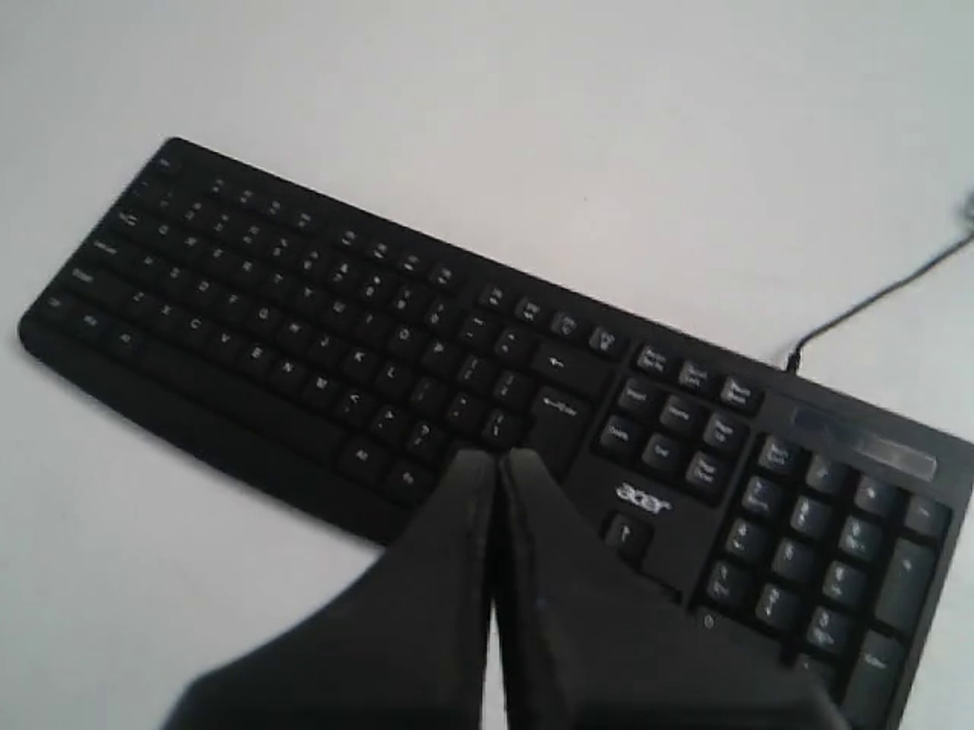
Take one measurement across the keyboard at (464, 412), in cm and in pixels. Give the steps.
Physical size ~ 43.7 cm
Edges: (69, 259), (937, 595)
Size in the image = sqrt((937 - 69)**2 + (595 - 259)**2) = 931 px
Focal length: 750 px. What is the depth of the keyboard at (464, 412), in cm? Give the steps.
Distance from the camera = focal length * physical size / size in the image = 750 * 43.7 / 931 = 35.2 cm
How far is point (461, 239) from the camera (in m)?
0.415
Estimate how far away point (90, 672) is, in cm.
32.7
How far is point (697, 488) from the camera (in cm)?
31.5
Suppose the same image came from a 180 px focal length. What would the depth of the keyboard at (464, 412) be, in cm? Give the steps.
Distance from the camera = focal length * physical size / size in the image = 180 * 43.7 / 931 = 8.4 cm
